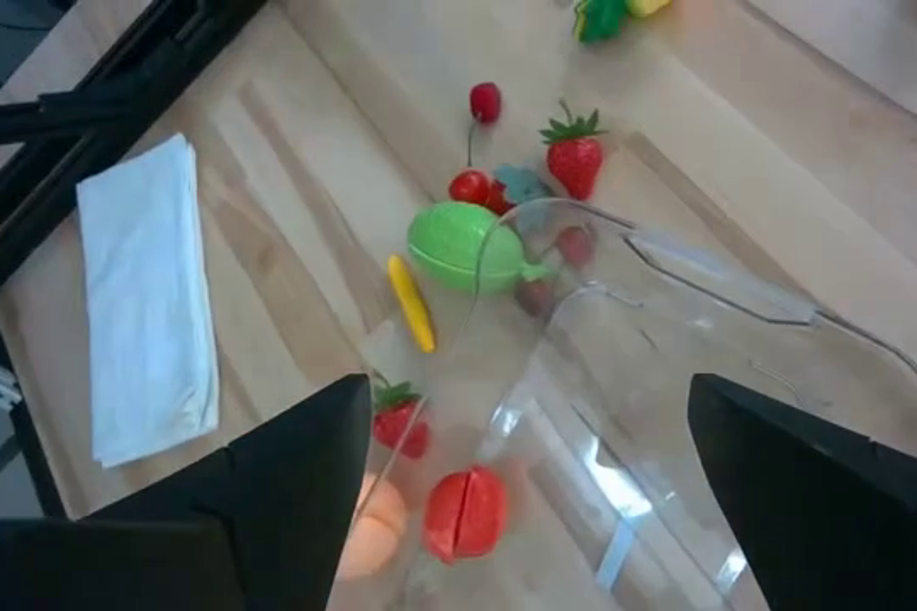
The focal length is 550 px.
tool-frame up/down offset to the red toy fruit @ column 467, row 499 ... Down 0.13 meters.
side shift to align with the red strawberry toy @ column 573, row 158 ... Right 0.03 meters.
the red toy fruit @ column 467, row 499 left or right of hand ... Left.
